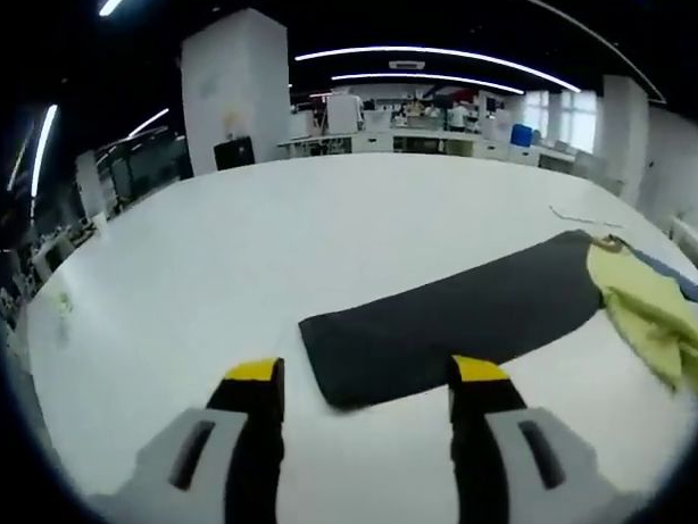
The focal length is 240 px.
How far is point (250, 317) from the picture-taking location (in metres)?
0.213

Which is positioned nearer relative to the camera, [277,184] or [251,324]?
[251,324]

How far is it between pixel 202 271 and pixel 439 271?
0.302 metres

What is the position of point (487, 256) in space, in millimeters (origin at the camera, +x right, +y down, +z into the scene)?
(169, -7, 261)

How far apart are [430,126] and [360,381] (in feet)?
12.343

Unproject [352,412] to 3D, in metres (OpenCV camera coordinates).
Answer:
(0.001, 0.097, 0.134)

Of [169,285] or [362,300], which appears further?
[169,285]

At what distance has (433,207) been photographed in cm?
39.5

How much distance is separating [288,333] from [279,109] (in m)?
3.008

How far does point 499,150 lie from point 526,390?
98.66 inches

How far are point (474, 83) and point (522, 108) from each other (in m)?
1.574

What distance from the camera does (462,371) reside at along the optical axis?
0.088 metres

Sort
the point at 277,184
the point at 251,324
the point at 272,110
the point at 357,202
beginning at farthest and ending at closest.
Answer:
the point at 272,110 → the point at 277,184 → the point at 357,202 → the point at 251,324

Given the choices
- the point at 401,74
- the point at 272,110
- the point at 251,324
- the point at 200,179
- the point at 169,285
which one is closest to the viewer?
the point at 251,324

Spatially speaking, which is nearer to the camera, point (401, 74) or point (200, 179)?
point (200, 179)

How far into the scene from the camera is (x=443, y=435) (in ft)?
0.364

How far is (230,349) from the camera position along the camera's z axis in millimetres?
181

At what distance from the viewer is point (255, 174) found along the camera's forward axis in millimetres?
806

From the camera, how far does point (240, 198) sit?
55.8 centimetres

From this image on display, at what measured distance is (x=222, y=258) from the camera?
311 mm

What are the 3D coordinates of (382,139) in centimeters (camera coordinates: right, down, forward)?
(29.5, -112.8, 199.3)

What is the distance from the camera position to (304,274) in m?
0.264

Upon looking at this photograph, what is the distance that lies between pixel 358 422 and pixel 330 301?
4.65 inches
